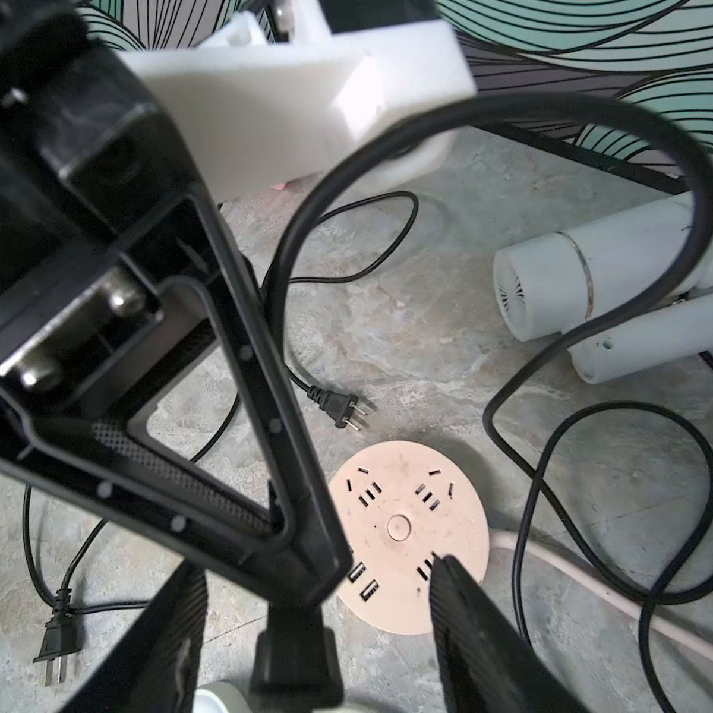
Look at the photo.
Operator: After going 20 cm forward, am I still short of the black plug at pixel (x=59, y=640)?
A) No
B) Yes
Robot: A) No
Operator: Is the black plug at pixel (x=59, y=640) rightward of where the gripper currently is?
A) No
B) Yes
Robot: A) No
